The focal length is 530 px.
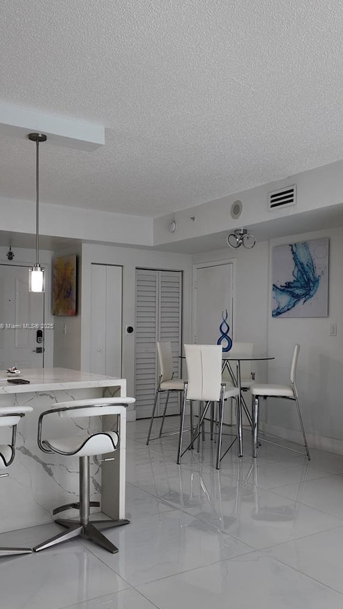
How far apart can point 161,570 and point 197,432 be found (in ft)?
8.83

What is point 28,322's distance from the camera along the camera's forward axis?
663 cm

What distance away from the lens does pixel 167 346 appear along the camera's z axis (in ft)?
18.3

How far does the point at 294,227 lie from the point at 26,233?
2646 mm

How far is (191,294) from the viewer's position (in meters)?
6.93

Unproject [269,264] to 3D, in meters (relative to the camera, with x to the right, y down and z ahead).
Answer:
(1.04, -0.43, 5.66)

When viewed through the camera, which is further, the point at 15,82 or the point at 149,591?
the point at 15,82

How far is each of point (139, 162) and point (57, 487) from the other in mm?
2454

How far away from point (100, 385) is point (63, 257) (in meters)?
3.70

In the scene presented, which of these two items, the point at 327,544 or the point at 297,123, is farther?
the point at 297,123

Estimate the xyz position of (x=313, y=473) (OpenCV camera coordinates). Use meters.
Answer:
(1.13, 1.35, 4.15)

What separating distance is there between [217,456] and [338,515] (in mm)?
1278

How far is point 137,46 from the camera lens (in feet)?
7.97

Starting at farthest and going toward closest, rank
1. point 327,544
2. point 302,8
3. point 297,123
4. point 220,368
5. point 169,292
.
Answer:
1. point 169,292
2. point 220,368
3. point 297,123
4. point 327,544
5. point 302,8

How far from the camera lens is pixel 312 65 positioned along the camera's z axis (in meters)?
2.59

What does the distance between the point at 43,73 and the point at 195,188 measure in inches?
93.2

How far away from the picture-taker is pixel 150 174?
4497 mm

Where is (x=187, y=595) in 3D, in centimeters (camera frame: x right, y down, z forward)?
(7, 126, 224)

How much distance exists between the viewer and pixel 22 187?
486cm

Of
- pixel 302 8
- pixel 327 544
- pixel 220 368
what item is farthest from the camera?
pixel 220 368

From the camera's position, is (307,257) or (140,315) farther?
(140,315)

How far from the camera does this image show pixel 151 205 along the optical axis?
563 cm

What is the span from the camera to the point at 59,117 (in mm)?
3324
